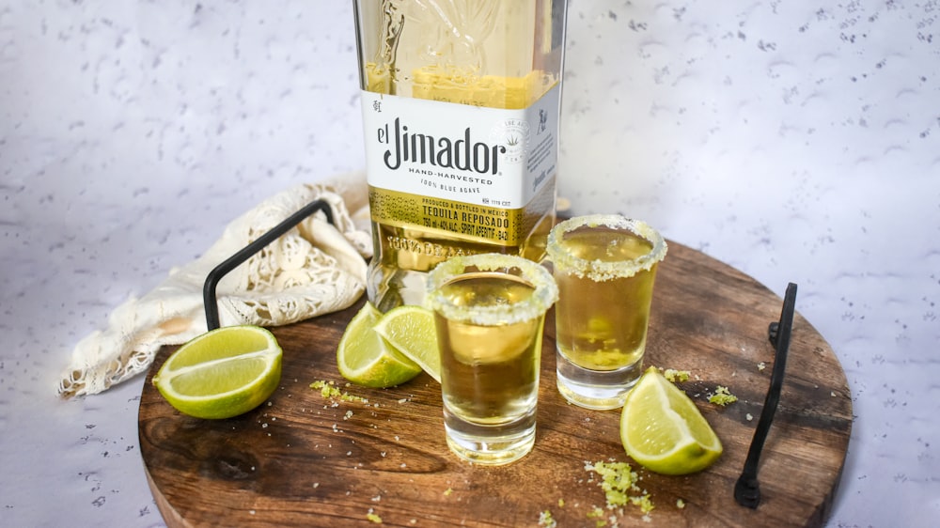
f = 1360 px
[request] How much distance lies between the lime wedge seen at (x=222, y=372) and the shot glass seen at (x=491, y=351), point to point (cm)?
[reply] 13.3
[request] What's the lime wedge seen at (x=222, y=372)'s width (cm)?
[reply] 3.9
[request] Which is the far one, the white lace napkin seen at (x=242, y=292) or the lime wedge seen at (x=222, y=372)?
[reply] white lace napkin
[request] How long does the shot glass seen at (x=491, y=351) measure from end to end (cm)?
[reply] 8.7
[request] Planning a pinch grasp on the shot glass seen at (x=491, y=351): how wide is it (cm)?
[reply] 4.0
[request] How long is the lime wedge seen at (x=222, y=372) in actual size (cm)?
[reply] 5.7
